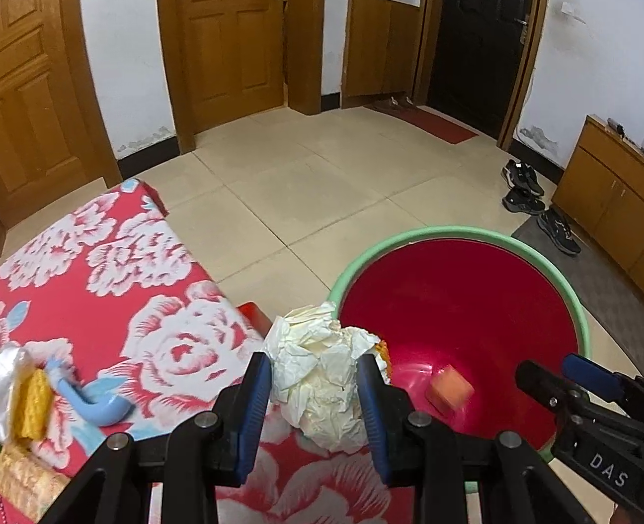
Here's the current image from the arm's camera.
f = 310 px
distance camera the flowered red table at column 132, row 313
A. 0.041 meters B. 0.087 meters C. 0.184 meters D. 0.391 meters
C
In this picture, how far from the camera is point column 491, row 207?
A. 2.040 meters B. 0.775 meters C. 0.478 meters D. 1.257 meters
D
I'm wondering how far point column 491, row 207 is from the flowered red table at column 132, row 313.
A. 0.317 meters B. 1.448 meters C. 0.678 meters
B
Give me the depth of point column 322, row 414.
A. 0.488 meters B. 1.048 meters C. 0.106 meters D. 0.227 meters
C
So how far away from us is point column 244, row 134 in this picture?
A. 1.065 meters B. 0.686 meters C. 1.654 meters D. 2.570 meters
C
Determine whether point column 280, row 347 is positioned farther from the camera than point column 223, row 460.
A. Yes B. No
A
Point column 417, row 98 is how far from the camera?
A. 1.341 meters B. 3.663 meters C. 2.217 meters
C
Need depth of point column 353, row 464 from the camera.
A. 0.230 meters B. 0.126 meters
B
